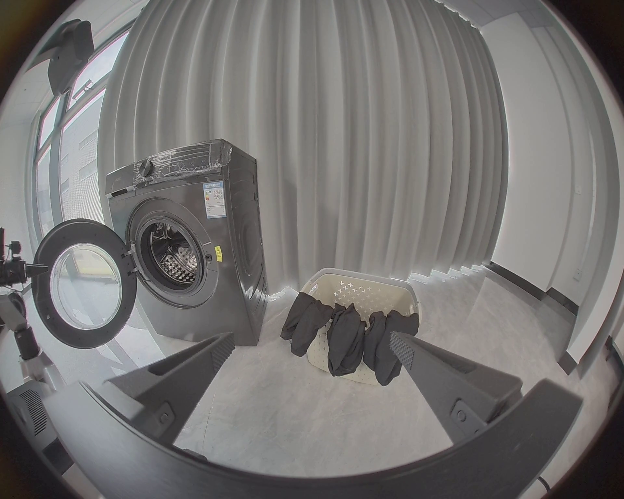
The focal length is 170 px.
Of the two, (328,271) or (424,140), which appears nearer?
(328,271)

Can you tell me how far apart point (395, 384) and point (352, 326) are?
394 mm

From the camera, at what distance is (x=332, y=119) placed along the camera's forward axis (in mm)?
770

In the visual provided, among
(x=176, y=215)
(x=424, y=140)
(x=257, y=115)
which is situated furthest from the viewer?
(x=424, y=140)

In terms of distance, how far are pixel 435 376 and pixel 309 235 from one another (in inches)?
38.45

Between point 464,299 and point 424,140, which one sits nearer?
point 424,140

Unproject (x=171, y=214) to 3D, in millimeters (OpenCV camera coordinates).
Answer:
(-480, -117, 465)

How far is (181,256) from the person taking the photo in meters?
0.778

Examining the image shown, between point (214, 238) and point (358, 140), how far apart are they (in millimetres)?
889

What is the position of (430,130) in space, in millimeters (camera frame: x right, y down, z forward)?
(793, -799, 836)

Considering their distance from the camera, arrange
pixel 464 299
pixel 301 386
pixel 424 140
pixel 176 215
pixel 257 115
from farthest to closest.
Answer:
pixel 464 299 > pixel 424 140 > pixel 257 115 > pixel 301 386 > pixel 176 215

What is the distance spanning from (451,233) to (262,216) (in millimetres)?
1407

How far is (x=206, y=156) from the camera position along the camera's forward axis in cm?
40.8

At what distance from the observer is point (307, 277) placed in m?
1.113

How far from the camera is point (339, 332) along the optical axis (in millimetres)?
431

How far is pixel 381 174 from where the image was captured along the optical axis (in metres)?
0.926

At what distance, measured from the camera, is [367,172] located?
2.922 ft

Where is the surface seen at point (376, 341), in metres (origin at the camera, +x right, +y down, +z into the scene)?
(0.169, 0.245, 0.395)

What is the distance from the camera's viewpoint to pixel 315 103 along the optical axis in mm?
762

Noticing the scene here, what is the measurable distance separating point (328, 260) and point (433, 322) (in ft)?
2.471

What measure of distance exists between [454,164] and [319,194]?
1058mm

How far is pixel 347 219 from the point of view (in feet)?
3.288

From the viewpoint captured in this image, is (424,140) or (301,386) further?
(424,140)
